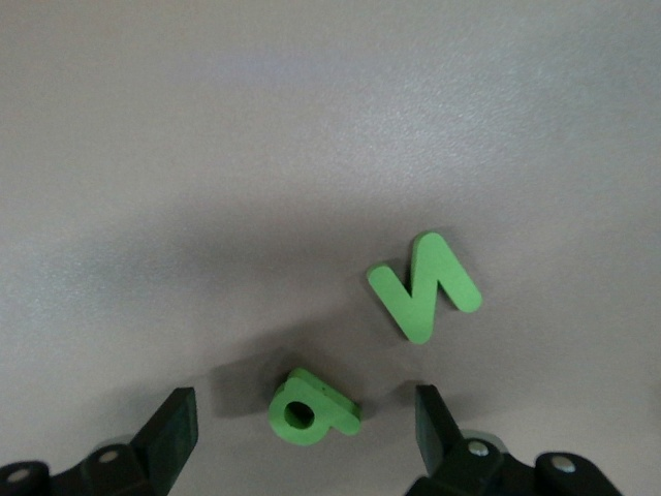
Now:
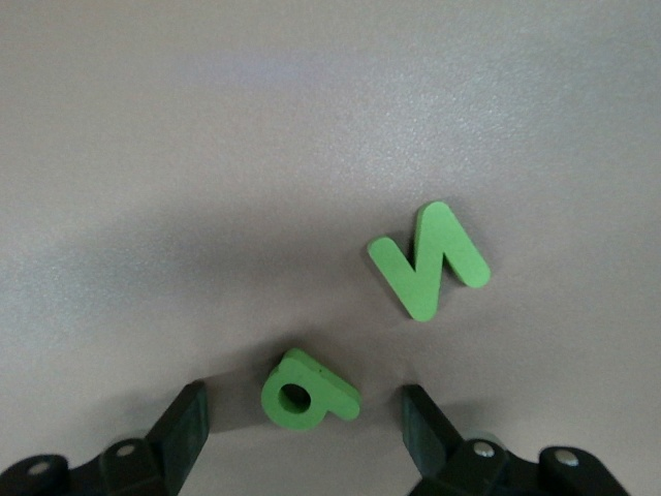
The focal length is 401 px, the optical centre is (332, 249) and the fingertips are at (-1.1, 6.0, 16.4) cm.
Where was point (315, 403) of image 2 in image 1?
[319, 419]
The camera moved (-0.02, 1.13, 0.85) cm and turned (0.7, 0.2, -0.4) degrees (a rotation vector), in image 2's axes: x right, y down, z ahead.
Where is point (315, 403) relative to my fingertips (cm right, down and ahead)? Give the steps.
In image 1: (319, 419)
Lens distortion: small
Corrected for the turn = (319, 419) rotated by (-0.7, -0.2, 0.4) degrees = (316, 425)
Parallax in y = 425 - 403 = 22 px
Pixels from centre = 425 - 249 = 176 px
Depth = (focal length × move down - pixels from centre × move ahead) / parallax = (401 × 1.13 - 176 × 0.85) / 22 = (453.13 - 149.6) / 22 = 303.53 / 22 = 13.8 cm
Right of the camera = (x - centre x) × depth / focal length = (315 - 332) × 13.8 / 401 = -0.6 cm
Down from the camera = (y - centre y) × depth / focal length = (403 - 249) × 13.8 / 401 = 5.3 cm
Offset = (right, down, depth) - fingertips = (-0.6, 5.3, 13.8) - (-1.1, 6.0, 16.4) = (0.5, -0.7, -2.6) cm
Between the fingers? yes
